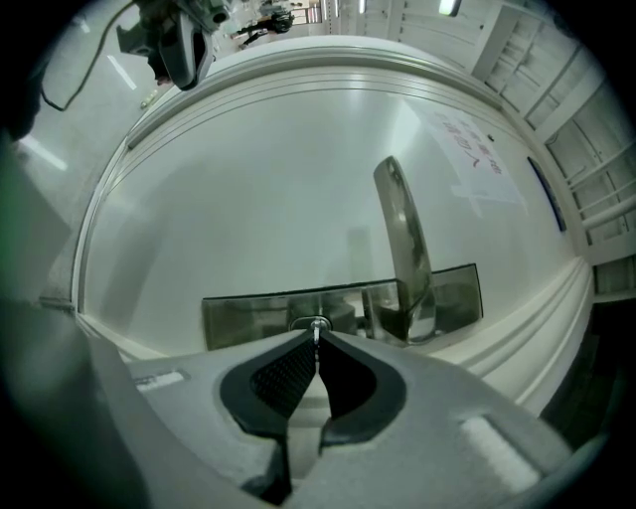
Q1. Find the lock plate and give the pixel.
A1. [248, 319]

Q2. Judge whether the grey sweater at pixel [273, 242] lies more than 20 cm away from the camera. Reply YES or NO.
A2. Not in frame

